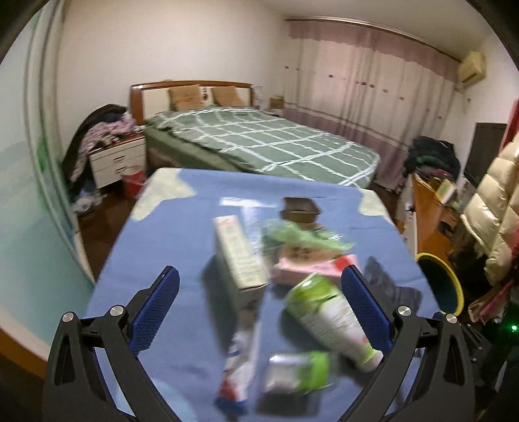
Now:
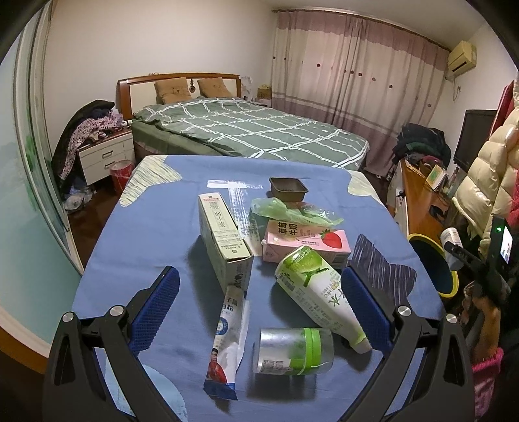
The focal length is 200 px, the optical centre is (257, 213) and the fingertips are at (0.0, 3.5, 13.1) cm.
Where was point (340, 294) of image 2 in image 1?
[348, 320]
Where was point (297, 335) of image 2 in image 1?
[306, 358]
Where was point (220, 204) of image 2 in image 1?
[235, 228]
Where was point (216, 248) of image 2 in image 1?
[231, 276]
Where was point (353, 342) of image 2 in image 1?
[360, 363]
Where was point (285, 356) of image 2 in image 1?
[294, 378]
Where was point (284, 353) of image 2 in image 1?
[293, 374]
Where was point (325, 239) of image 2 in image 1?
[337, 263]
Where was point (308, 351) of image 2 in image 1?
[315, 372]
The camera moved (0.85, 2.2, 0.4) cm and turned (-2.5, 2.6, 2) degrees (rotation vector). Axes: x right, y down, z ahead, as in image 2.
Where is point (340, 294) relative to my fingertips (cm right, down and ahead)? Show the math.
Match in image 1: (348, 320)
Lens distortion: too large to triangulate
Depth by eye ≈ 19.5 cm
Right of the camera ≈ 9.2 cm
Down from the camera ≈ 9.0 cm
Offset = (right, down, depth) - fingertips = (9.2, 9.0, 19.5) - (0.0, 3.5, 13.1) = (9.2, 5.5, 6.4) cm
If I closed now, would that point be between the fingertips? no
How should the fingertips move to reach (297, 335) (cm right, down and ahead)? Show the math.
Match in image 1: (306, 358)
Lens distortion: too large to triangulate
Depth by eye ≈ 15.9 cm
Right of the camera ≈ 3.7 cm
Down from the camera ≈ 11.3 cm
Offset = (right, down, depth) - fingertips = (3.7, 11.3, 15.9) - (0.0, 3.5, 13.1) = (3.7, 7.8, 2.8) cm
If I closed now, would that point be between the fingertips? no
